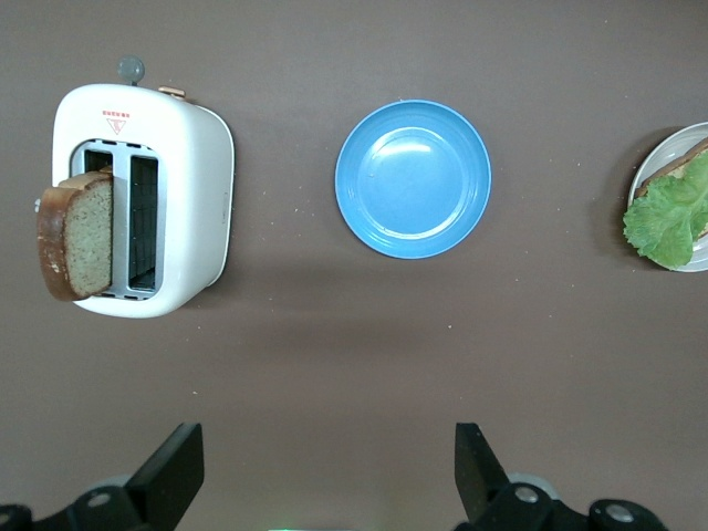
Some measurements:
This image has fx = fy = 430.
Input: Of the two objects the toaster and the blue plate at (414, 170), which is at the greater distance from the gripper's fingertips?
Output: the blue plate
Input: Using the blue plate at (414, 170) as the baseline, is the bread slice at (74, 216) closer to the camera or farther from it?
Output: closer
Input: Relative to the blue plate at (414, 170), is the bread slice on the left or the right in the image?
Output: left
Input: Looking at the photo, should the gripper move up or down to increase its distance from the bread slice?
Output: down
